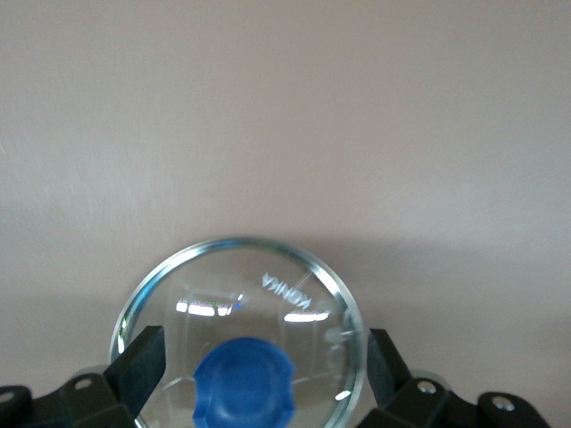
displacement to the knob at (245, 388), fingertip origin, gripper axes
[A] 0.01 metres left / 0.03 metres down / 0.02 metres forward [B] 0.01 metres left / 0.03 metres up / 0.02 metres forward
A
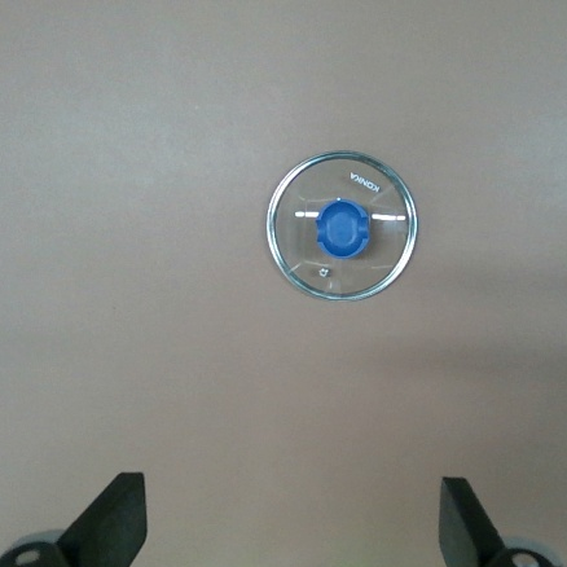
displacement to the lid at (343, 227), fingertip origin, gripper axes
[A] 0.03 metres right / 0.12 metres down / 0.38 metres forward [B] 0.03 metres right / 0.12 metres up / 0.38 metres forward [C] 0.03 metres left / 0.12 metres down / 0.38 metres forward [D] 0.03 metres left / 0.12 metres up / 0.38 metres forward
B
